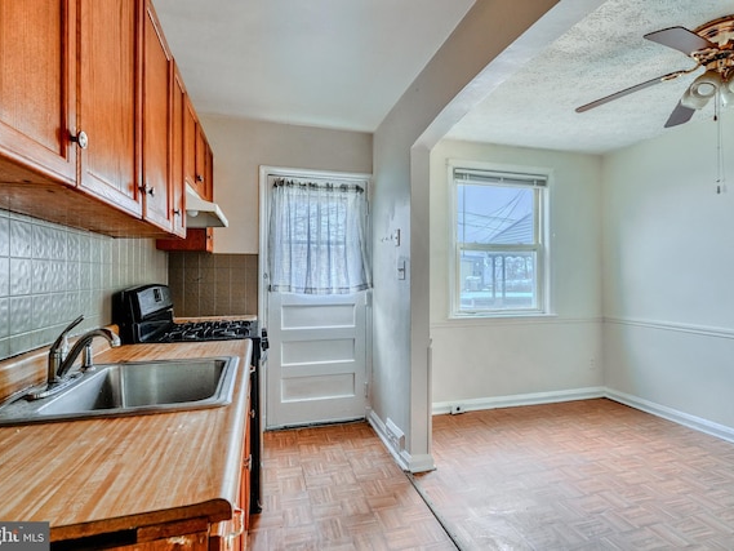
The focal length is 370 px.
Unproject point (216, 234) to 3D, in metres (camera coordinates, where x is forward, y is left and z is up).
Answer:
(2.97, 1.19, 0.33)

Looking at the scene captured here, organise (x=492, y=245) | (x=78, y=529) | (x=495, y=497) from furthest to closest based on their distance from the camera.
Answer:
(x=492, y=245), (x=495, y=497), (x=78, y=529)

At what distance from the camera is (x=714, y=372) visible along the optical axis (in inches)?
115

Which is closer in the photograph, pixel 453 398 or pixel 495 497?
pixel 495 497

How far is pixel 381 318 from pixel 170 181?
1.87m

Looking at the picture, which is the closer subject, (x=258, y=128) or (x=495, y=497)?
(x=495, y=497)

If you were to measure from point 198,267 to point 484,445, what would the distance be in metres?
2.56

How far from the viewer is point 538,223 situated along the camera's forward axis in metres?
3.72

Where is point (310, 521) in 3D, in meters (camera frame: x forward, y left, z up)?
(1.92, 0.29, -1.26)

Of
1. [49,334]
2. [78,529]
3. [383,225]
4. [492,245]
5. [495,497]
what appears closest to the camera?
[78,529]

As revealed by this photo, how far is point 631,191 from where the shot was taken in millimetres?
3555

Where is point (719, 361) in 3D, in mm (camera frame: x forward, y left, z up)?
(2883, -2768, -679)

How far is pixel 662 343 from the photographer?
330 centimetres

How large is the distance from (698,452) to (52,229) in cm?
398

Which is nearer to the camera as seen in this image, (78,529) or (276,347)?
(78,529)

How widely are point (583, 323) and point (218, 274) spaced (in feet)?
11.6

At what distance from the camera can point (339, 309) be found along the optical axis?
3256 millimetres

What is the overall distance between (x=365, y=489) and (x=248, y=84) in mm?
2632

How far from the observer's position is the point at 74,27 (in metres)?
0.83

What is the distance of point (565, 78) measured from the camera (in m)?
2.34

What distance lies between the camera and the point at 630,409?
3.45m

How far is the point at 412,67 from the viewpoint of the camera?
223cm

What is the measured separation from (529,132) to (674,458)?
269 cm
